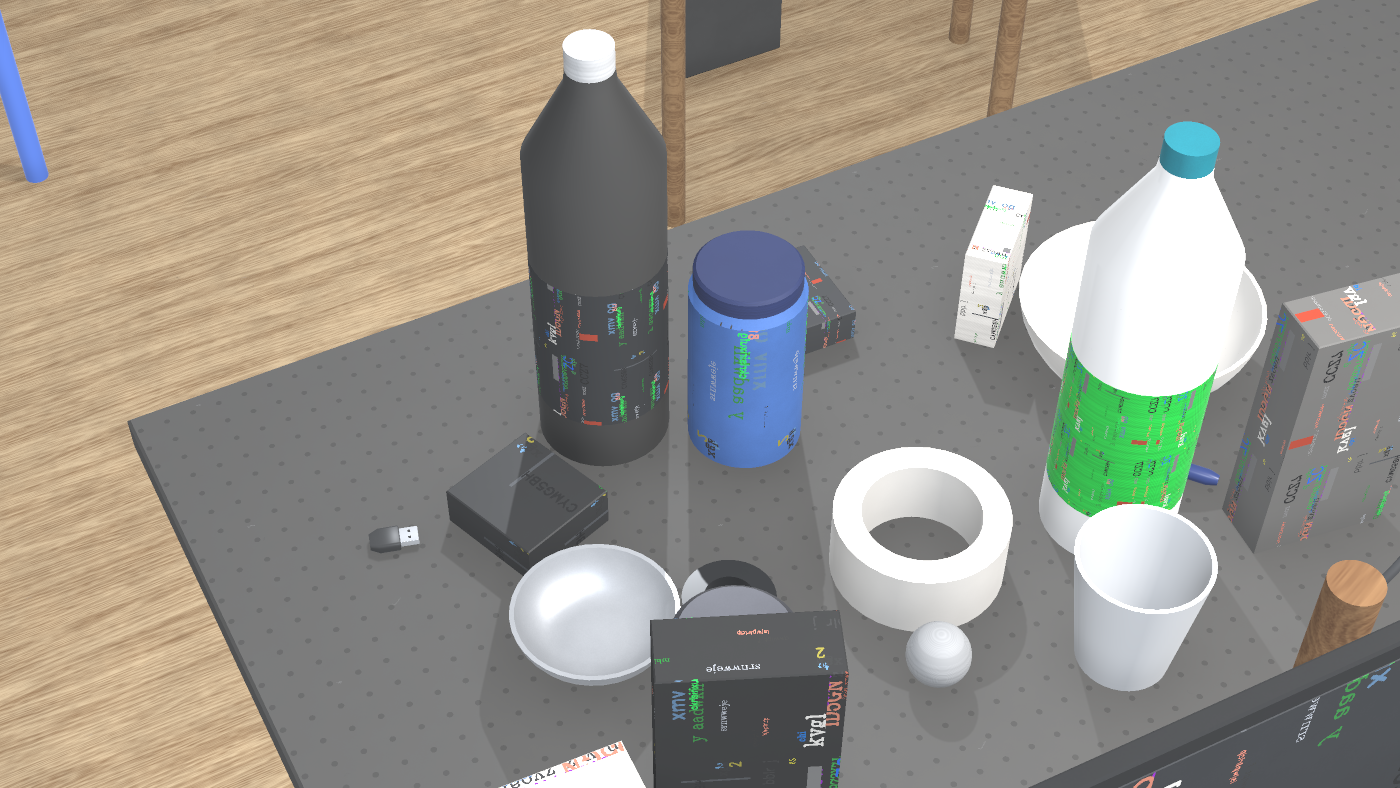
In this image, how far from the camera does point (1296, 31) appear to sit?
168.4cm

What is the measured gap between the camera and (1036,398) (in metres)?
1.386

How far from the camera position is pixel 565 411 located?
131.2 cm

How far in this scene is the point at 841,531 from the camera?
1240mm

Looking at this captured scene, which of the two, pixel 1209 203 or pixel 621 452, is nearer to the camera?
pixel 1209 203

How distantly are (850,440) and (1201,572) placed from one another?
27.1 centimetres

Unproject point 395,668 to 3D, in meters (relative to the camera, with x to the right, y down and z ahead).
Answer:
(-0.186, 0.167, 1.225)

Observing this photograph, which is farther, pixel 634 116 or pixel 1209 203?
pixel 634 116

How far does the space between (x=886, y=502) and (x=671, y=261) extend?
0.289 meters

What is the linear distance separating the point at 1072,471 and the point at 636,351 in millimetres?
283

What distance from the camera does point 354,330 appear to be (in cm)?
233.2

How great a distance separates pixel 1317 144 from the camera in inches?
62.22

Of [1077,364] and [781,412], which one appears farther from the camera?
[781,412]

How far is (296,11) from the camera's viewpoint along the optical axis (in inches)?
108.99

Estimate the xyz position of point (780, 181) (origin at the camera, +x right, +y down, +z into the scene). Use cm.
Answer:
(10.1, -26.7, 252.1)

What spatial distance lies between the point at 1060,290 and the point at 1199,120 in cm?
26.8

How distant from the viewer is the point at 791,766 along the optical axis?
1.061 meters
